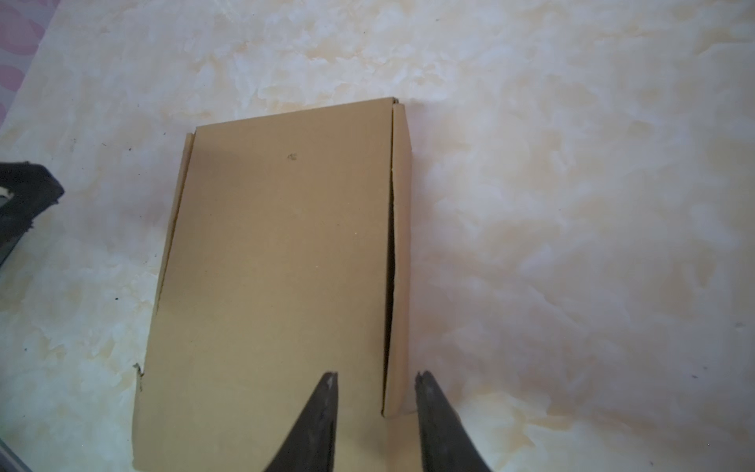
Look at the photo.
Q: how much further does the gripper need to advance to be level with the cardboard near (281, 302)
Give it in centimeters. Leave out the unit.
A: 5.3
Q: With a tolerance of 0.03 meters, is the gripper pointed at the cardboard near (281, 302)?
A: No.
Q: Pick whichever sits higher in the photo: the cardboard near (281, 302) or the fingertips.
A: The cardboard near (281, 302).
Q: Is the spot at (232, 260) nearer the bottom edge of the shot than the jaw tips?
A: No.
